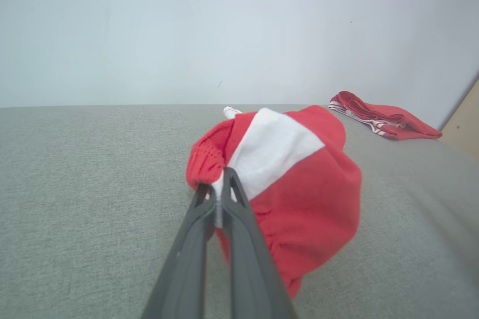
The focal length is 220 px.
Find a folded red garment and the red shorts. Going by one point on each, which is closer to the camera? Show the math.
Folded red garment: at (383, 119), depth ≈ 42.8 cm
Red shorts: at (308, 199), depth ≈ 12.5 cm
Depths: 12.5 < 42.8
Answer: red shorts
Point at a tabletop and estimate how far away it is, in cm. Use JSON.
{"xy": [42, 177], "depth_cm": 21.7}
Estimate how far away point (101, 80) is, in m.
0.52
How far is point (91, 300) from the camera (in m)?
0.14
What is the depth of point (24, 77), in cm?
46.5
